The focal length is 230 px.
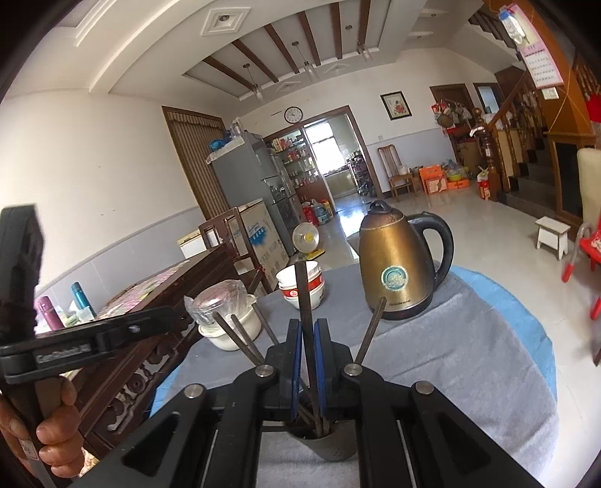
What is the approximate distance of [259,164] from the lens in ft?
9.059

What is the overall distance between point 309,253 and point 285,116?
120.23 inches

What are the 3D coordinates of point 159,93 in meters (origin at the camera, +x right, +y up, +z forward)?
(-1.760, 2.081, 1.798)

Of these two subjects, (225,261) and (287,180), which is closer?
(225,261)

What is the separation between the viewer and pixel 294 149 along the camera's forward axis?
14.172 feet

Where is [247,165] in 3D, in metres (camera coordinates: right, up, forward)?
(-0.727, 1.286, 2.735)

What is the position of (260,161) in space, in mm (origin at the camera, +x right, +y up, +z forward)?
(-582, 1394, 2867)

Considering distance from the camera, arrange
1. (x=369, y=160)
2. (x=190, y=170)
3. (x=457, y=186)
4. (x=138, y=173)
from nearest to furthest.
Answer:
1. (x=138, y=173)
2. (x=190, y=170)
3. (x=457, y=186)
4. (x=369, y=160)

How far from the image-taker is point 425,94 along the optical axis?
323.4 cm

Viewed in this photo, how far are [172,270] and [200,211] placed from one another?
1.732 m

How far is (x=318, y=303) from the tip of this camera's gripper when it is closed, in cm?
48.5

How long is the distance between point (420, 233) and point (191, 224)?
236.3 centimetres

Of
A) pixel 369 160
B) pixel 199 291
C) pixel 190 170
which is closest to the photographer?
pixel 199 291

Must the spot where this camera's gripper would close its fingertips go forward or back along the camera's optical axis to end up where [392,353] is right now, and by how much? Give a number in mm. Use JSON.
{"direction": "forward", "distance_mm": 246}

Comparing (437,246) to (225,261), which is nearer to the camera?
(225,261)

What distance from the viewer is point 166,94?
1898mm

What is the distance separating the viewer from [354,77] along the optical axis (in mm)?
3362

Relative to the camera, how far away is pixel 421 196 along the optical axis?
3.622m

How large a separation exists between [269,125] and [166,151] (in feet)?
8.866

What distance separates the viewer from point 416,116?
11.516ft

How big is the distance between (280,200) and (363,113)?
2578 mm

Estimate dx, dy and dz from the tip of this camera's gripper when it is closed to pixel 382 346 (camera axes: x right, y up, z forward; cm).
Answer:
(14.9, -11.8, 27.3)

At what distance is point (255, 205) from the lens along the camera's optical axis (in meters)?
2.442

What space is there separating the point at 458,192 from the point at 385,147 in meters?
1.639

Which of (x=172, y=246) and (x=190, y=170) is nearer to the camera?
(x=172, y=246)

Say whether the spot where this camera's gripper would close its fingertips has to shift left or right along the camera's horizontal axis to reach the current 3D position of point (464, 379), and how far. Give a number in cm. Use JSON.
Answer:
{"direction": "right", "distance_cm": 24.2}

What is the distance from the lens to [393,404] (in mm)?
63
